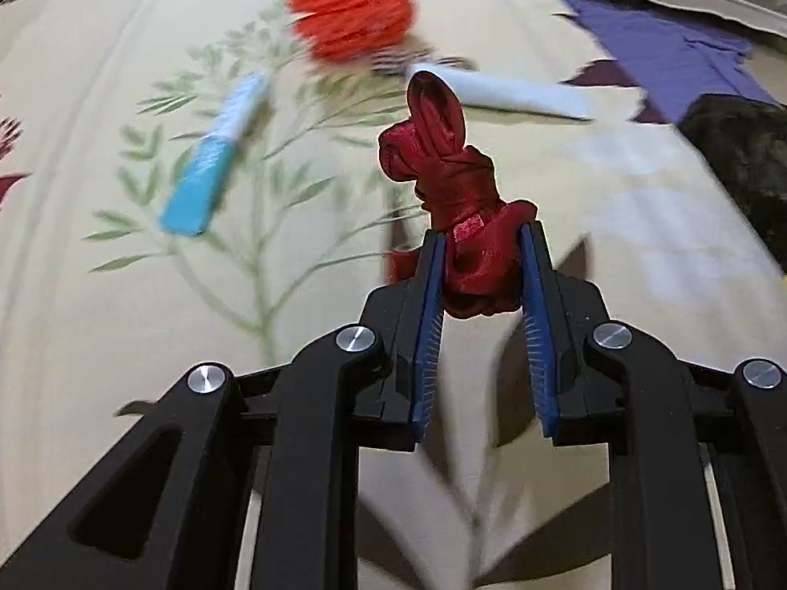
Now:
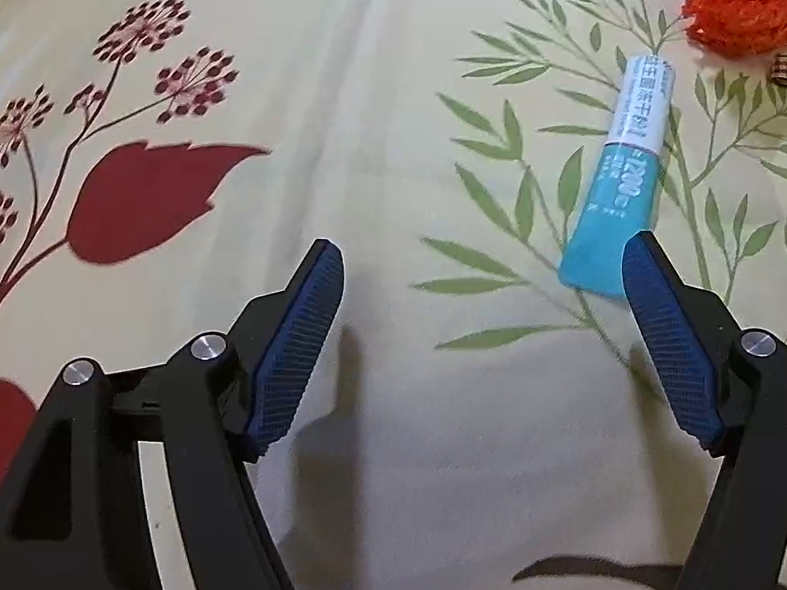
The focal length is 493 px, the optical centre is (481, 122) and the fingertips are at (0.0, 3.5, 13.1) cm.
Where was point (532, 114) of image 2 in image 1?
[172, 129]
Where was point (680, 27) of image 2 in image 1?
[306, 49]
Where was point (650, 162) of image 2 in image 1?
[228, 145]
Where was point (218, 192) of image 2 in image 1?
[2, 203]
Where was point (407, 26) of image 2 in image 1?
[117, 85]
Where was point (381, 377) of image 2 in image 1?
[59, 291]
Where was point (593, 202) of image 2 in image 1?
[184, 176]
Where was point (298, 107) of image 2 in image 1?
[48, 146]
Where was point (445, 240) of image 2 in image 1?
[103, 210]
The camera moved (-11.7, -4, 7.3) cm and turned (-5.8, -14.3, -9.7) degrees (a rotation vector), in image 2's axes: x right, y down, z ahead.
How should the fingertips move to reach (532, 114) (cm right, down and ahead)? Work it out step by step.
Same point in image 1: (172, 129)
Lens distortion: too large to triangulate
Depth ≈ 17.8 cm
Right of the camera = (x - centre x) * depth / focal length = (532 - 481) * 17.8 / 493 = 1.8 cm
Down from the camera = (y - centre y) * depth / focal length = (114 - 122) * 17.8 / 493 = -0.3 cm
From the fingertips = (right, down, depth) - fingertips = (1.8, -0.3, 17.8) - (0.0, 3.5, 13.1) = (1.8, -3.8, 4.7) cm
Between the fingers? no
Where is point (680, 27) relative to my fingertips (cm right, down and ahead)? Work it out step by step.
Same point in image 1: (306, 49)
Lens distortion: too large to triangulate
Depth ≈ 22.0 cm
Right of the camera ≈ 9.5 cm
Down from the camera ≈ -4.6 cm
From the fingertips = (right, down, depth) - fingertips = (9.5, -4.6, 22.0) - (0.0, 3.5, 13.1) = (9.5, -8.1, 8.9) cm
Between the fingers? no
